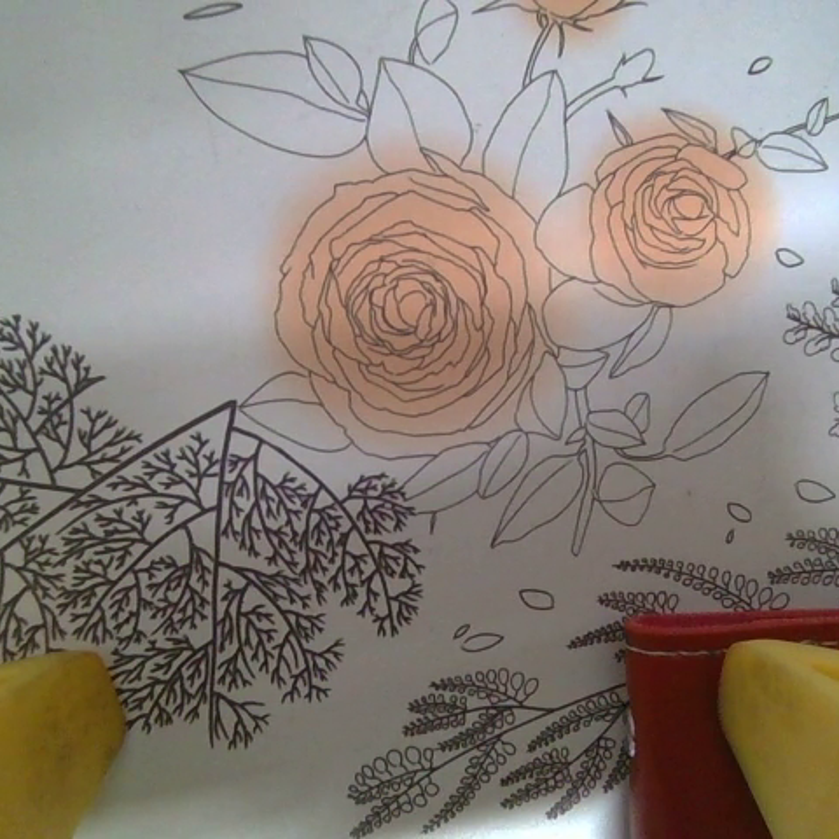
With respect to the fingers, the red card holder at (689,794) is located on the right.
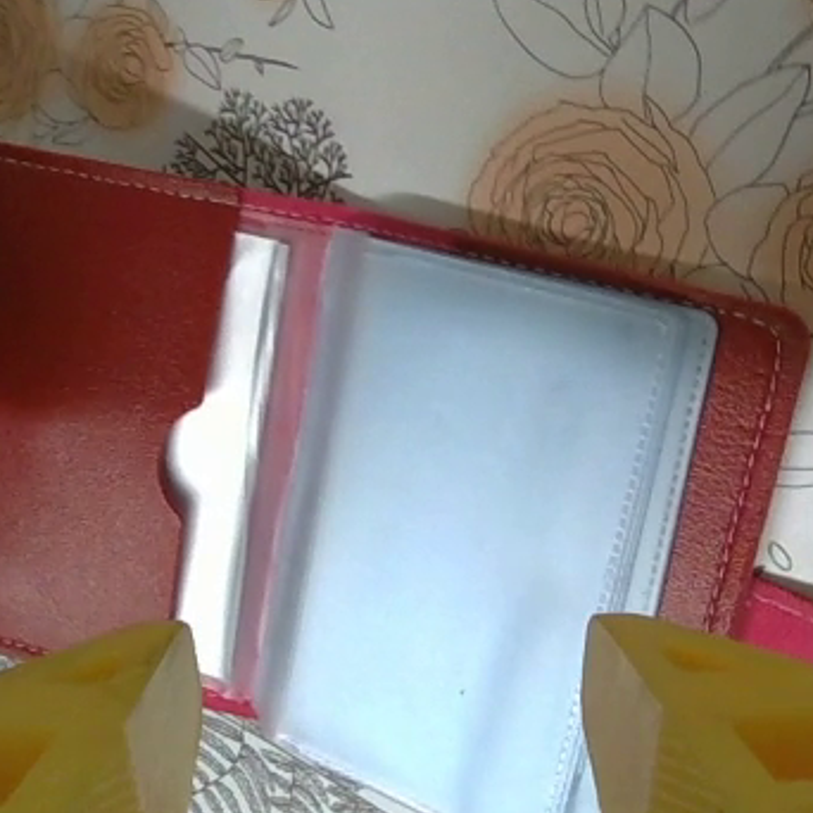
With respect to the fingers, the card holder at (519,443) is located on the right.
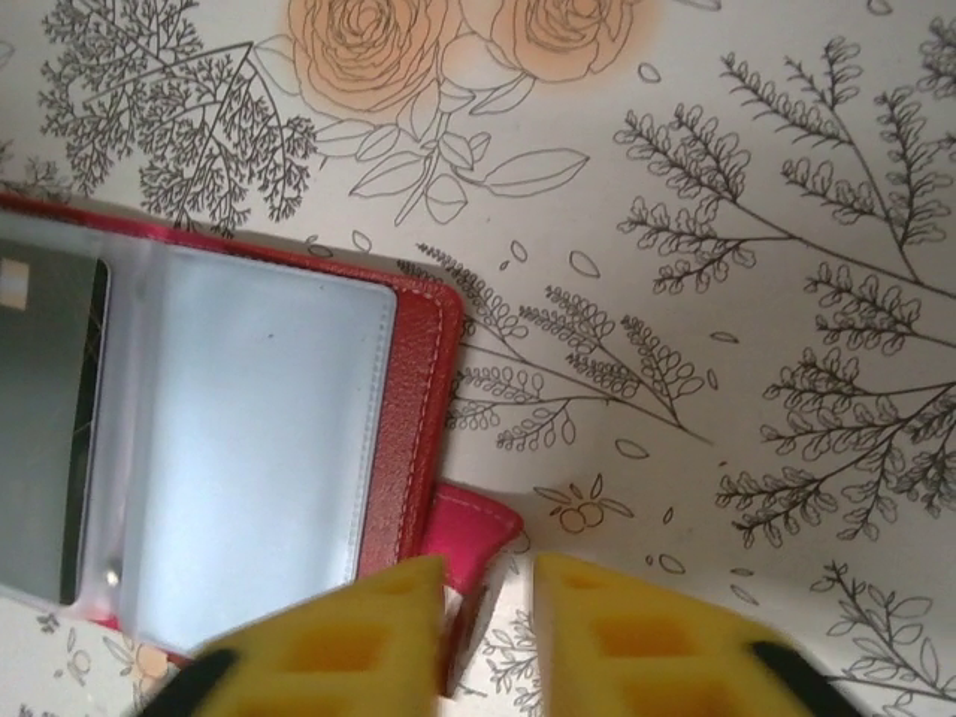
With respect to the fingers, the card holder at (274,384) is located on the left.
